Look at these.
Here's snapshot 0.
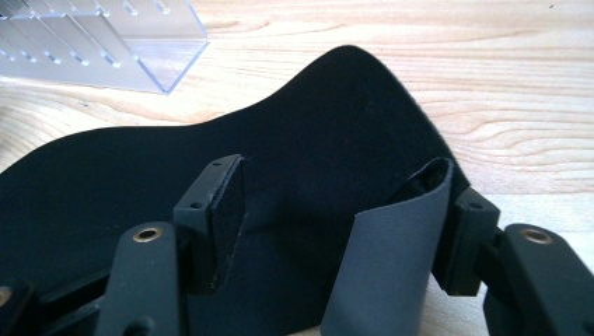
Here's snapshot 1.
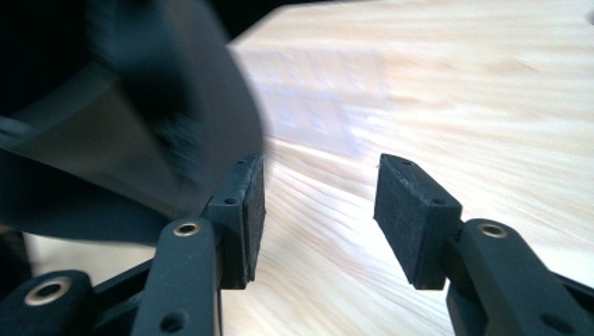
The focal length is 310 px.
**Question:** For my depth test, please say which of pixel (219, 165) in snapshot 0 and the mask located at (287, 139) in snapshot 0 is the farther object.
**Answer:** The mask located at (287, 139) in snapshot 0.

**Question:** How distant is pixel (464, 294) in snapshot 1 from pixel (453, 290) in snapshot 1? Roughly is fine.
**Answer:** Approx. 3 mm.

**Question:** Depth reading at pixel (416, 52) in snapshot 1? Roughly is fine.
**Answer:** Approx. 355 mm.

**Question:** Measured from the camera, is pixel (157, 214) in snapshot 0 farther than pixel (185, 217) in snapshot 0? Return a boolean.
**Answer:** True

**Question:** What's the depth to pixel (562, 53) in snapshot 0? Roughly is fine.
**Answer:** Approx. 153 mm.

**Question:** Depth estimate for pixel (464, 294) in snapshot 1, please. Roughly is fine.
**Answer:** Approx. 68 mm.

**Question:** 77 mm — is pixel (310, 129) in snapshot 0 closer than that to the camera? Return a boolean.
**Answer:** False

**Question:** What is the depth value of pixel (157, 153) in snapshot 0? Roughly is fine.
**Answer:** Approx. 189 mm.

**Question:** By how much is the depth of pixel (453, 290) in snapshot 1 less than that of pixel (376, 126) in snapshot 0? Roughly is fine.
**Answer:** 65 mm.

